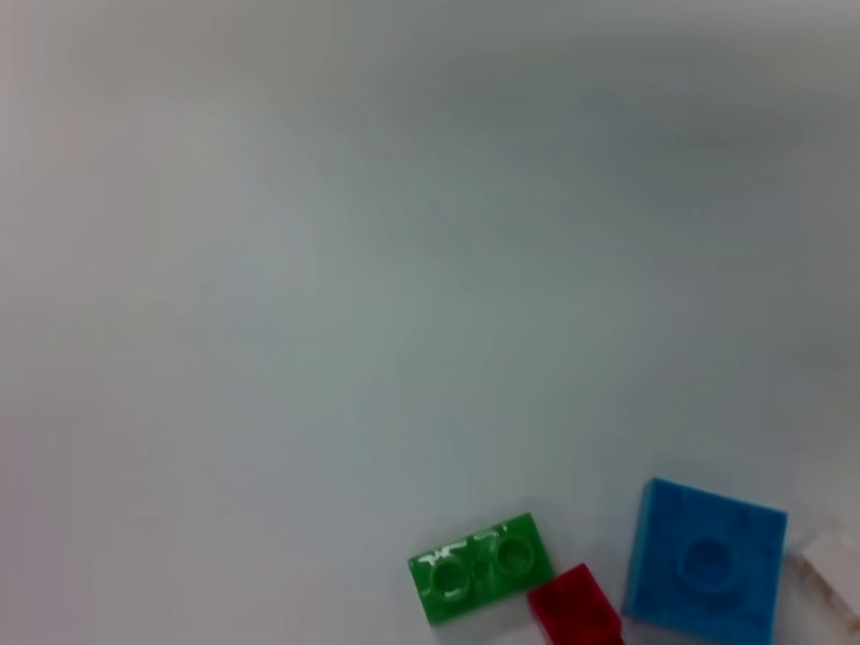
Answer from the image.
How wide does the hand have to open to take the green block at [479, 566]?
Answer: 1.5 centimetres
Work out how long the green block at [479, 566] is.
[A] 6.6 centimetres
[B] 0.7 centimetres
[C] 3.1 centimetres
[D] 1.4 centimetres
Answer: C
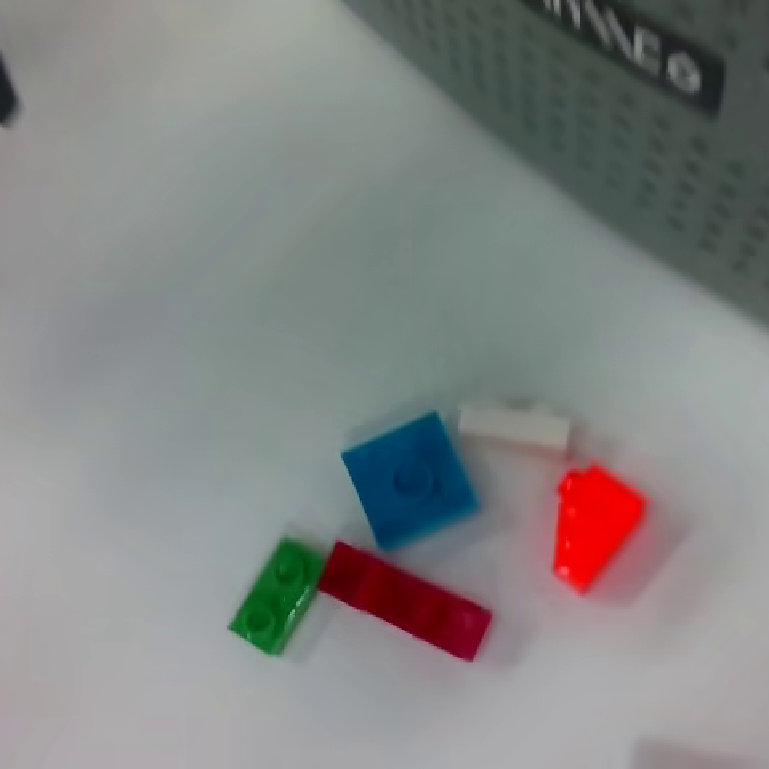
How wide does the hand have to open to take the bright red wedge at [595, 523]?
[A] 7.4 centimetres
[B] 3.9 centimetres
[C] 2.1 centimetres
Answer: C
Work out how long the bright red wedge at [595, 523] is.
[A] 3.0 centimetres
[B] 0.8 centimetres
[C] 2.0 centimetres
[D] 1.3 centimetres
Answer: A
